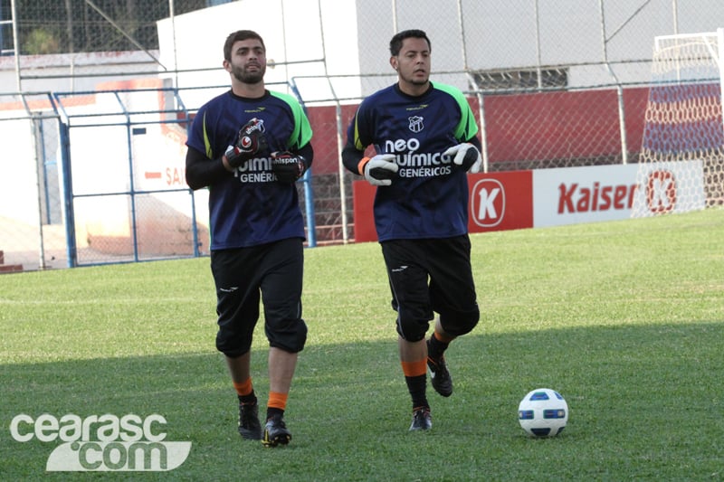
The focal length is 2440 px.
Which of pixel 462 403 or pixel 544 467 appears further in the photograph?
pixel 462 403

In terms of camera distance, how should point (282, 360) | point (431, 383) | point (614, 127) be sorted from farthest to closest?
1. point (614, 127)
2. point (431, 383)
3. point (282, 360)

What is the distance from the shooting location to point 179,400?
572 inches

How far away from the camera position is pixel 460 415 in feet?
42.0

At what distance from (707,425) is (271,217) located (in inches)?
95.4

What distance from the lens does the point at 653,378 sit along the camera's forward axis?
567 inches

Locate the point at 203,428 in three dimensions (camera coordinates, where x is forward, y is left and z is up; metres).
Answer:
(12.60, 0.82, -0.97)

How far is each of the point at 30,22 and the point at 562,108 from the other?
1744cm

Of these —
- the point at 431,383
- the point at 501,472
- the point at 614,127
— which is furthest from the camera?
the point at 614,127

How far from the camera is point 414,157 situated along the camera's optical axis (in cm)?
1265

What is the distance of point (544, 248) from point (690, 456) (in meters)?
24.6

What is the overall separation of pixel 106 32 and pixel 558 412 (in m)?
52.5

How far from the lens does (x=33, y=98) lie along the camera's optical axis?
66.1 meters

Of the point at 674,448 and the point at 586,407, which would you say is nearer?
the point at 674,448

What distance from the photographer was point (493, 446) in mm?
11031

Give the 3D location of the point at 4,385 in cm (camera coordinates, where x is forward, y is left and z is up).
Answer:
(1639, 240, -97)

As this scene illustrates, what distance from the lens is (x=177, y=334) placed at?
2158 cm

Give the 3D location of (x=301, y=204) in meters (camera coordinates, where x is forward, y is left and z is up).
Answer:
(47.69, 1.18, 0.71)

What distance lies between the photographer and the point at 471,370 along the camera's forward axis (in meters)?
15.9

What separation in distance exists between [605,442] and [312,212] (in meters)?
32.1

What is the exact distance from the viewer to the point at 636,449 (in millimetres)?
10570

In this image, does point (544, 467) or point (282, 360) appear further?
point (282, 360)

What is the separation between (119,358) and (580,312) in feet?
15.4
